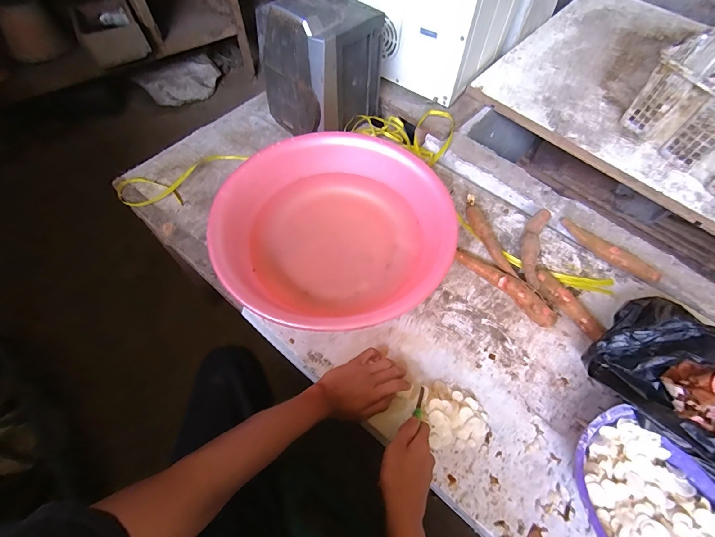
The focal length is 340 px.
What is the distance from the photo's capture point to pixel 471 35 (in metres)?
0.73

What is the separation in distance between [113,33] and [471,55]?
1.70m

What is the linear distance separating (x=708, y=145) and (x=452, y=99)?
0.53 metres

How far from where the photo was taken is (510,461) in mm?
515

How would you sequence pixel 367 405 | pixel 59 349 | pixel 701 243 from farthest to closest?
pixel 701 243, pixel 59 349, pixel 367 405

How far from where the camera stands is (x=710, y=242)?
1.34m

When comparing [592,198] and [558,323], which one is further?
[592,198]

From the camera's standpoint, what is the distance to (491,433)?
0.53m

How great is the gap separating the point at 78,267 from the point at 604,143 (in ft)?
5.81

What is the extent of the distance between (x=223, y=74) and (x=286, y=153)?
1.81 m

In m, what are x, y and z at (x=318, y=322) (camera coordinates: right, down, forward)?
(-0.059, 0.082, 0.518)

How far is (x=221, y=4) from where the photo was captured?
1.85 metres

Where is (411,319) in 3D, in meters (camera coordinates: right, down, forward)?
(0.099, 0.092, 0.621)

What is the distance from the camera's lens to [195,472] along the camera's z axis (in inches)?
11.74

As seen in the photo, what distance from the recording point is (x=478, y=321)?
2.060 feet

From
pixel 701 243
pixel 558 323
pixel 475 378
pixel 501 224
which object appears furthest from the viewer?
pixel 701 243

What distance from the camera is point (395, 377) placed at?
0.52 m

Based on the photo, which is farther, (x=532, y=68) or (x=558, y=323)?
(x=532, y=68)

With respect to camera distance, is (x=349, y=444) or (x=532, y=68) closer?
(x=349, y=444)

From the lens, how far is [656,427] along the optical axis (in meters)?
0.47

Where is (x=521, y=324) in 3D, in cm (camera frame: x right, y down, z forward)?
(30.0, 10.2, 62.6)

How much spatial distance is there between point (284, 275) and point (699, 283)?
80.1 cm

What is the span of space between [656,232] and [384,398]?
1.55m
